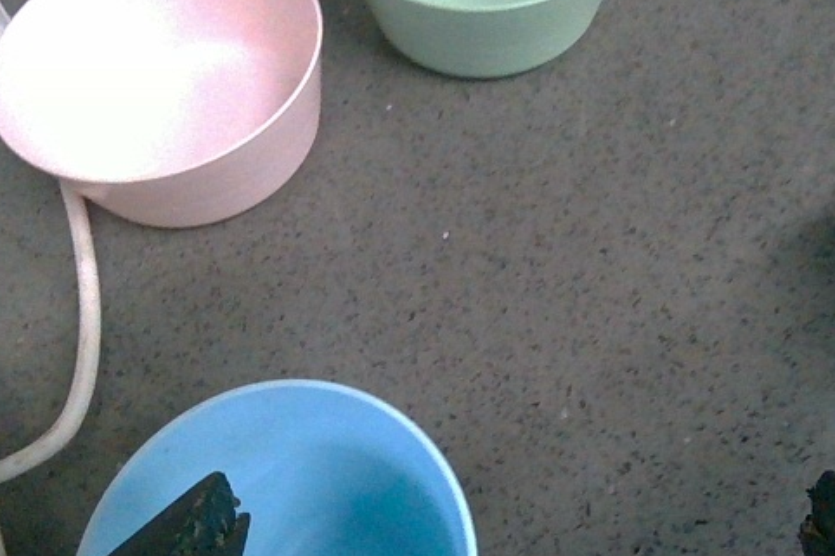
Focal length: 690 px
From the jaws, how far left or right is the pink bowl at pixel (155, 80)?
left: 13 centimeters

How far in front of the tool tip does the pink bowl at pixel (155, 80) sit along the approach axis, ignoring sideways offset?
22 centimeters

